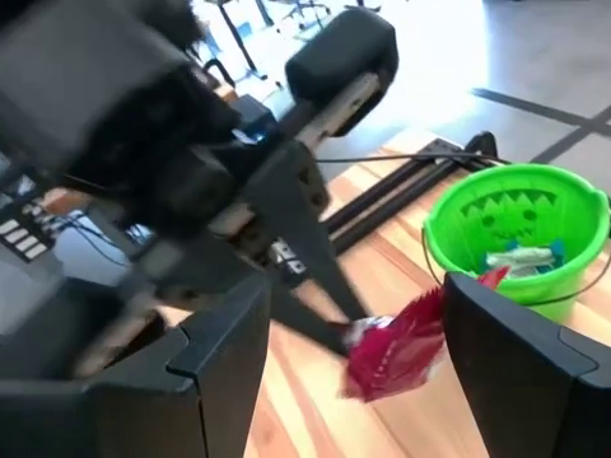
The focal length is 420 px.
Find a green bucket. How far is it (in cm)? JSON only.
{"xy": [527, 204], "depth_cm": 47.3}
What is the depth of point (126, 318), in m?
0.157
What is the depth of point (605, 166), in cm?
164.5
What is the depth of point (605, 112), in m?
1.863
